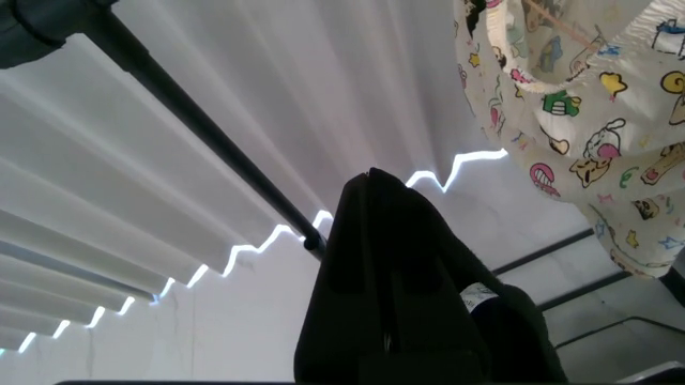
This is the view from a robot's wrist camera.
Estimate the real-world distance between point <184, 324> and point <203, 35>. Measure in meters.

1.116 meters

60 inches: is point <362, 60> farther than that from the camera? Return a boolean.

false

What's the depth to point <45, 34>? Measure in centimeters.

21.9 centimeters

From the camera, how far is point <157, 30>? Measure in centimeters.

84.5 centimeters

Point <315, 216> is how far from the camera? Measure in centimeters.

153.9 centimeters

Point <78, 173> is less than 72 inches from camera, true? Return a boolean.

true

